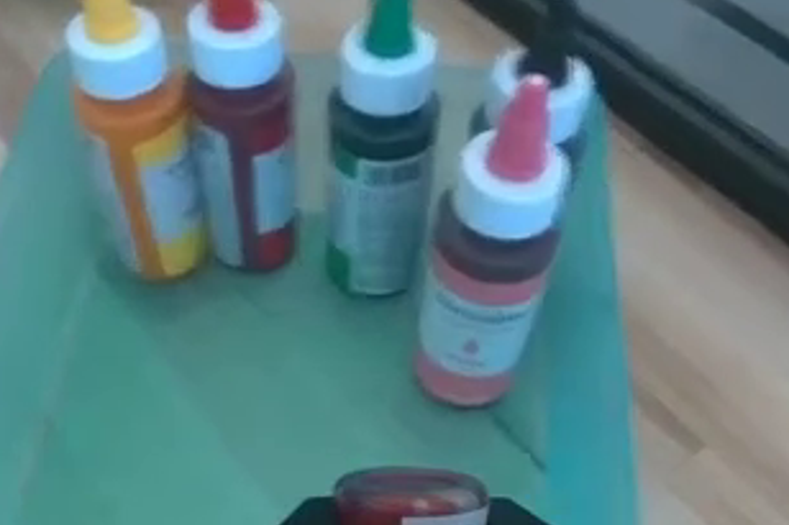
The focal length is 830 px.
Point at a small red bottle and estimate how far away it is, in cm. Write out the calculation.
Location: (242, 88)
Edges: (191, 102), (293, 99)
Apparent span = sqrt((293 - 191)**2 + (102 - 99)**2) = 102 px
True span ~ 3.1 cm
Distance = focal length * true span / apparent span = 830 * 3.1 / 102 = 25.2 cm
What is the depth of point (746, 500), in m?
0.27
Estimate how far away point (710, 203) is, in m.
0.34
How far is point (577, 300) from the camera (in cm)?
25.8
